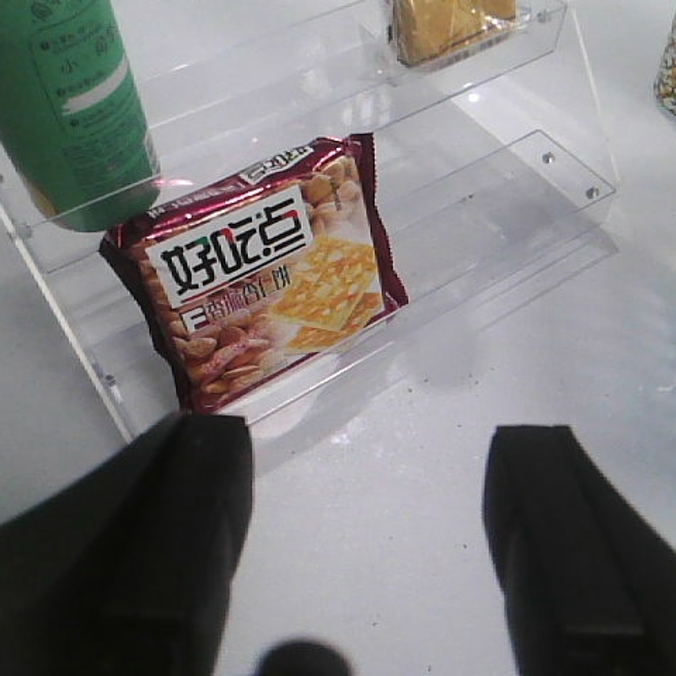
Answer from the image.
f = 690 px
Query: left or right: which way does the green bottle go to reach the red snack packet?
Result: right
Query: The red snack packet remains still. In the picture, must the green bottle travel down or up to get to it?
Result: down
Query: Would the gripper, opening to 30 cm, be too small for the red snack packet?
Result: nope
